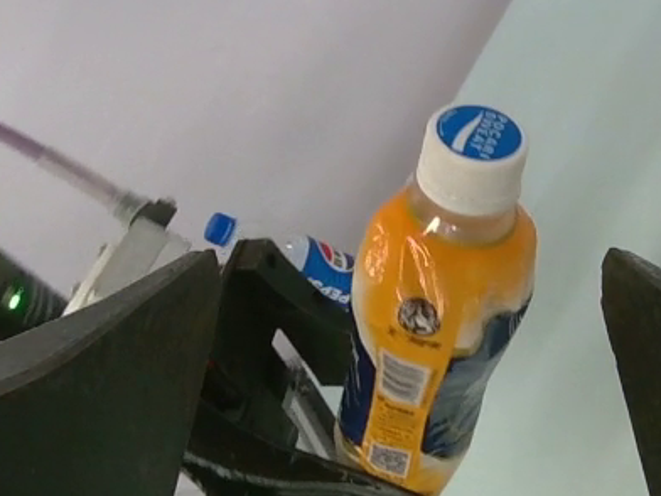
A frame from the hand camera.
Which way should the gripper move sideways to get away from the tall yellow bottle at pixel column 446, row 257, left or right?
Answer: left
To get the tall yellow bottle at pixel column 446, row 257 to the white cap at pixel column 471, row 161, which way does it have to go in the frame: down or up?
Answer: up
Would 1.8 cm of travel straight ahead put the fingertips further forward than the white cap at pixel column 471, row 161? Yes or no?
Answer: no
